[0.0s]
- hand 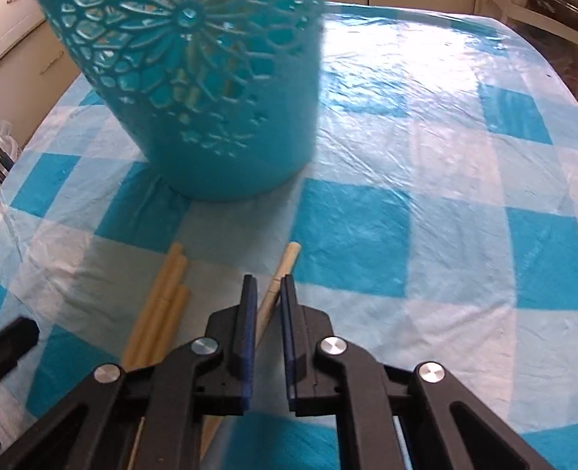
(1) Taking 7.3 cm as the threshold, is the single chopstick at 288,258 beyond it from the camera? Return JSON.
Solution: {"value": true}
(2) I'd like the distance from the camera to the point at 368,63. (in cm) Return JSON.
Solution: {"value_cm": 20.6}
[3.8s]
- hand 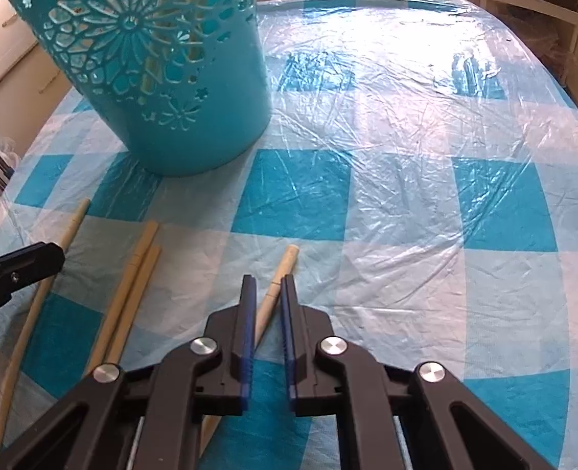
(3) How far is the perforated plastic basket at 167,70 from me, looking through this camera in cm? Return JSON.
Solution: {"value_cm": 11.4}
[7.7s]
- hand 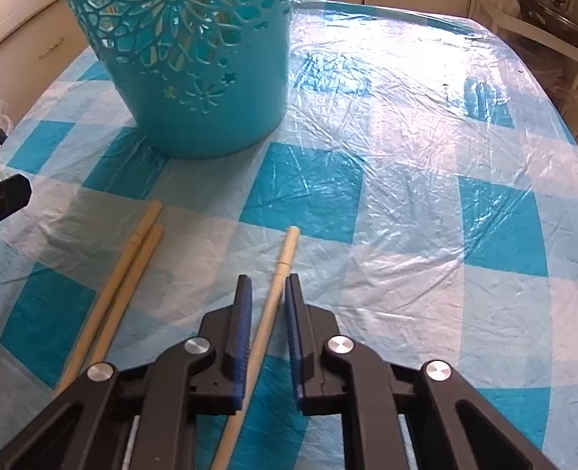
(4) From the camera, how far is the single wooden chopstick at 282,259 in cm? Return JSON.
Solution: {"value_cm": 13.9}
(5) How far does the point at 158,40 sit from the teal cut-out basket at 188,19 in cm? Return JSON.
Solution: {"value_cm": 1.6}
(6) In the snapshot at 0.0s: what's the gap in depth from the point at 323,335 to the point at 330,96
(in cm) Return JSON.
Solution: {"value_cm": 9.9}
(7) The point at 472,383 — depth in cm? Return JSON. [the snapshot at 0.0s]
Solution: {"value_cm": 10.2}
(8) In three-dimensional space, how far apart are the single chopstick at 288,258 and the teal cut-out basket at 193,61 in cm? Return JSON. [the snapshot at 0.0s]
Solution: {"value_cm": 8.9}
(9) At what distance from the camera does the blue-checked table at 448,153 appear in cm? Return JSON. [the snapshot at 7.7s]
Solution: {"value_cm": 16.7}
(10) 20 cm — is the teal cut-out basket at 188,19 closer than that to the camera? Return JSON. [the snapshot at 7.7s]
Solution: {"value": true}
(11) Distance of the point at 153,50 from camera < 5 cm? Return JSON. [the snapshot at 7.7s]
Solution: {"value": false}
